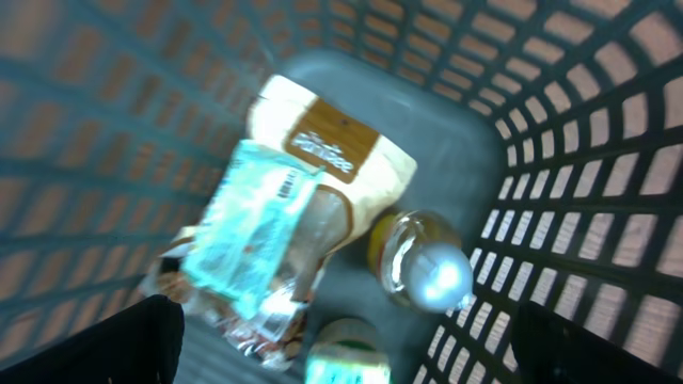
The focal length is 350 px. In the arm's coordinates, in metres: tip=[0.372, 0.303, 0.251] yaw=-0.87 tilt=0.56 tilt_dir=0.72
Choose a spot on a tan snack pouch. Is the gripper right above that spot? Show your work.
Tan snack pouch: pixel (297, 124)
Going straight down, the gripper lands at: (345, 255)
Offset right in the image ~ -0.043 m
Offset up in the image ~ 0.113 m
Image right, in the arm's axes = (cos(yaw), sin(yaw)) = (cos(-0.87), sin(-0.87)) = (0.645, -0.764)
Image up, in the arm's axes = (-sin(yaw), cos(yaw)) = (0.764, 0.645)
Move = offset right * image right + offset up * image up = -0.043 * (0.645, -0.764) + 0.113 * (0.764, 0.645) = (0.059, 0.106) m
Target = tip + move = (0.372, 0.303) + (0.059, 0.106) = (0.431, 0.409) m
Length of the move = sqrt(0.059**2 + 0.106**2) = 0.121 m
Lined up (within 0.02 m)? 0.121 >= 0.02, so no
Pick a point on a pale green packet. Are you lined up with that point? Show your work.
Pale green packet: pixel (267, 188)
Going straight down, the gripper lands at: (345, 255)
Offset right in the image ~ -0.063 m
Offset up in the image ~ 0.056 m
Image right, in the arm's axes = (cos(yaw), sin(yaw)) = (cos(-0.87), sin(-0.87)) = (0.645, -0.764)
Image up, in the arm's axes = (-sin(yaw), cos(yaw)) = (0.764, 0.645)
Move = offset right * image right + offset up * image up = -0.063 * (0.645, -0.764) + 0.056 * (0.764, 0.645) = (0.002, 0.084) m
Target = tip + move = (0.372, 0.303) + (0.002, 0.084) = (0.374, 0.387) m
Length of the move = sqrt(0.002**2 + 0.084**2) = 0.084 m
Lined up (within 0.02 m)? 0.084 >= 0.02, so no
